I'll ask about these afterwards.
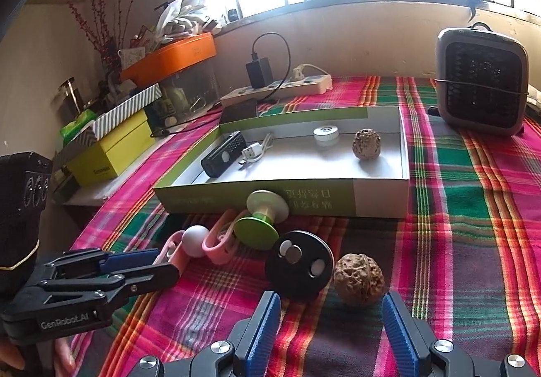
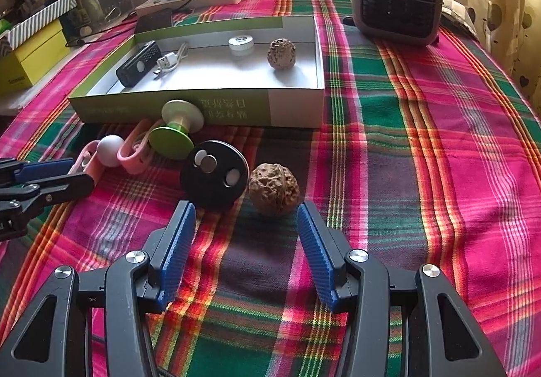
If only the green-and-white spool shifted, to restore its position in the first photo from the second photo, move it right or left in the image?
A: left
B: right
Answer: B
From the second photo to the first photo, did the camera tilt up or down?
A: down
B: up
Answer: B
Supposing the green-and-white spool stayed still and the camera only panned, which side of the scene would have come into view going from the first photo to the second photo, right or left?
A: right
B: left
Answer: A
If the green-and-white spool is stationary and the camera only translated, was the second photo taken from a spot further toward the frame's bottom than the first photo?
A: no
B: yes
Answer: B
